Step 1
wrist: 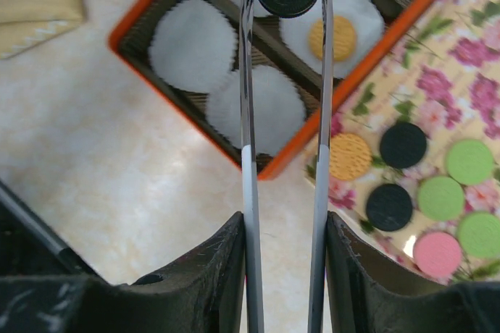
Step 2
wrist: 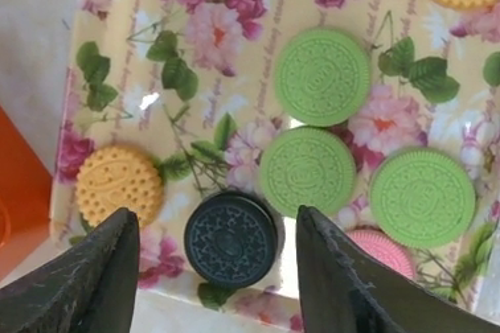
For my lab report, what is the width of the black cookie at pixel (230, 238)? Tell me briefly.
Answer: That'd be about 4.9 cm.
